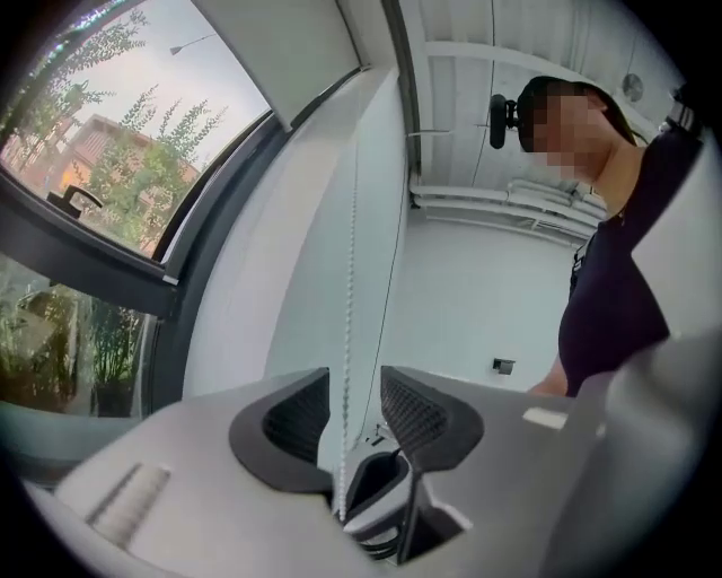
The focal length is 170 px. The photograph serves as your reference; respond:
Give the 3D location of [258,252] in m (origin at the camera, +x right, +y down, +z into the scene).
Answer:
(-0.158, -0.055, 0.250)

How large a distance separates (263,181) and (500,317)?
203.4 centimetres

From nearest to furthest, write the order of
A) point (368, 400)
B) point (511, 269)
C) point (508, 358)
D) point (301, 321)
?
point (301, 321), point (368, 400), point (508, 358), point (511, 269)

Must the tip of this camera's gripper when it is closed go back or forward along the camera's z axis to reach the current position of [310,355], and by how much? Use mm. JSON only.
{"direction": "forward", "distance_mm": 164}

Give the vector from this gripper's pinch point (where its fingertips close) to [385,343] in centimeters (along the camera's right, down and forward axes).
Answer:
(18.6, 34.5, 103.2)

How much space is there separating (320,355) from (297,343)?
85 millimetres

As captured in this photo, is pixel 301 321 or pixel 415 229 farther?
pixel 415 229

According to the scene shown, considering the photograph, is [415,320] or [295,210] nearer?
[295,210]

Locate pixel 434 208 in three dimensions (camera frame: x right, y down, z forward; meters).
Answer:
(0.901, -0.910, 1.778)

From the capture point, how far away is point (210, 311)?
0.256 metres

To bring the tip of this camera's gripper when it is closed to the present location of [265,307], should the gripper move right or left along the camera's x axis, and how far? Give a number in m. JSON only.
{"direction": "left", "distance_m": 0.129}

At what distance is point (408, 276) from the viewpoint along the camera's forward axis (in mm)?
1750

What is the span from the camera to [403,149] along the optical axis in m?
1.032

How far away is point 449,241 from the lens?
1749 millimetres

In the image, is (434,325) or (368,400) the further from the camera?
(434,325)

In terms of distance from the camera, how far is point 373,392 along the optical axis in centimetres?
100.4

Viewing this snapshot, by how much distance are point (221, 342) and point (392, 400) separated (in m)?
0.271

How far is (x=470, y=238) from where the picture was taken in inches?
66.62

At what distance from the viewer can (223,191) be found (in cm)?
30.1

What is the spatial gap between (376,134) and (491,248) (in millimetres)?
1853

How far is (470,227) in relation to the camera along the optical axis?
1727mm

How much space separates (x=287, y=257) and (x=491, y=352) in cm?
189.1

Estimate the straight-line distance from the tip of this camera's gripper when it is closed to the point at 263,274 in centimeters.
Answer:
20.0

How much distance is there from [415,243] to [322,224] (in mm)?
1782

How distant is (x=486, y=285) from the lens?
151.7 centimetres

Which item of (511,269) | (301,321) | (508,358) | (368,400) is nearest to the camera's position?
(301,321)

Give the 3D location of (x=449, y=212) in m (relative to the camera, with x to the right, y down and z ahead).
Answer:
(1.061, -0.850, 1.733)
